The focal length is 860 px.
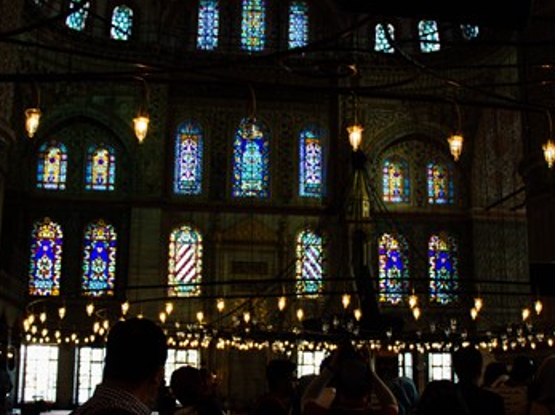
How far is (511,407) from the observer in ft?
21.8

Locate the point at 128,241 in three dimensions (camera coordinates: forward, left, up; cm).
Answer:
(2919, 502, -116)

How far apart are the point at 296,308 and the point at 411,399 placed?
21.7 metres

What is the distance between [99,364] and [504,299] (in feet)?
46.6

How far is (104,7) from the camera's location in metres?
30.3

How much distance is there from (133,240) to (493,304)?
12702 millimetres

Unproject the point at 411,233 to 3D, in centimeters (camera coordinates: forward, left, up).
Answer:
(3097, -482, -95)

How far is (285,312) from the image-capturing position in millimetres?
29319

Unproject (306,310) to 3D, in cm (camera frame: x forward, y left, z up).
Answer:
(2961, -99, -354)

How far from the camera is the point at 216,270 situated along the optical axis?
29791 millimetres

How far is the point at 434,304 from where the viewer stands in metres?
30.6

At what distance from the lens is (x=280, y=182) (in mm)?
30904

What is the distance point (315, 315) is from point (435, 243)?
5228 millimetres

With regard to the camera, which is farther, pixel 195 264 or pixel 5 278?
pixel 195 264

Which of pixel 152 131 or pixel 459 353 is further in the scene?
pixel 152 131

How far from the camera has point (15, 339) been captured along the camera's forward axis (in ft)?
78.6

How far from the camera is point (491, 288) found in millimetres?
29032

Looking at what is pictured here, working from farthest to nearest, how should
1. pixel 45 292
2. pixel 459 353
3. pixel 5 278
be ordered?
pixel 45 292
pixel 5 278
pixel 459 353

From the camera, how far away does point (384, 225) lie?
31.0m

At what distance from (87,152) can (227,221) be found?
17.8 feet

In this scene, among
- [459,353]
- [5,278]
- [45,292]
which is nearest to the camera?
[459,353]

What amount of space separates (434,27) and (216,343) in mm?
14322
